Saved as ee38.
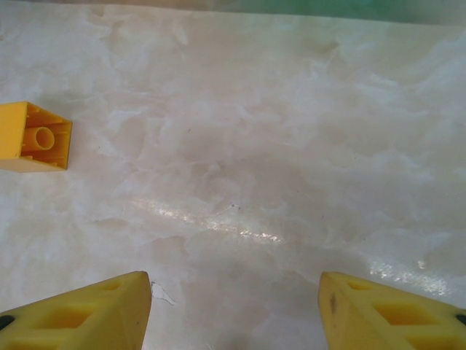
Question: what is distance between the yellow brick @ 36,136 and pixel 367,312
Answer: distance from the yellow brick @ 36,136 to pixel 367,312 is roughly 7.1 in

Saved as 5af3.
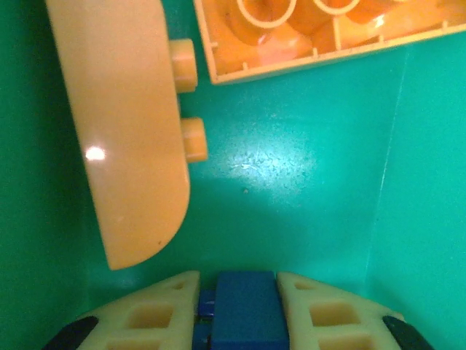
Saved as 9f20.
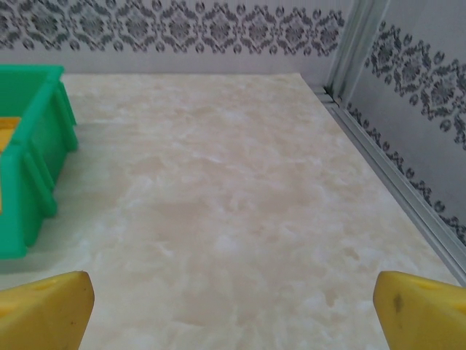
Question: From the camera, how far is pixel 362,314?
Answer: Pixel 362,314 appears at a camera distance of 8.2 in.

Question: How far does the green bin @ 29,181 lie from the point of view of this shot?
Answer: From the lens, the green bin @ 29,181 is about 8.2 in away.

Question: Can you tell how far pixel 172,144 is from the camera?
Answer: Looking through the camera, pixel 172,144 is about 13.1 in away.

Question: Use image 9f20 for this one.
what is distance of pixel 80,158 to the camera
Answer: The camera is separated from pixel 80,158 by 11.9 in.

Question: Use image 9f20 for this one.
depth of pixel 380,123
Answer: In camera coordinates, pixel 380,123 has a depth of 17.1 in.

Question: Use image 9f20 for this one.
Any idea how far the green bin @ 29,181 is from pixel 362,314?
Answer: The distance of the green bin @ 29,181 from pixel 362,314 is about 10.4 in.

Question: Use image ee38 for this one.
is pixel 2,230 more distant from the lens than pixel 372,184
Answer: yes

